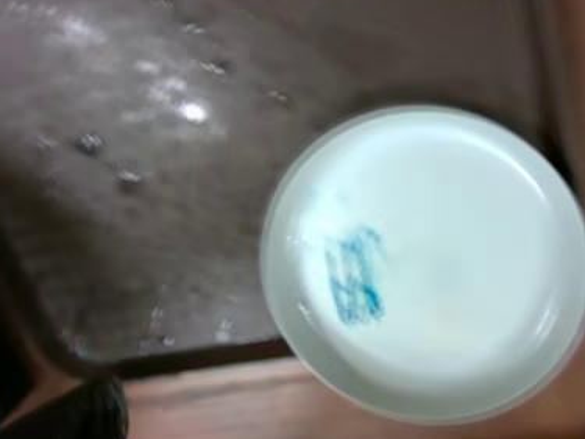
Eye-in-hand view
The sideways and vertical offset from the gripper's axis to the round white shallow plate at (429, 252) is 43 millimeters right and 78 millimeters down.
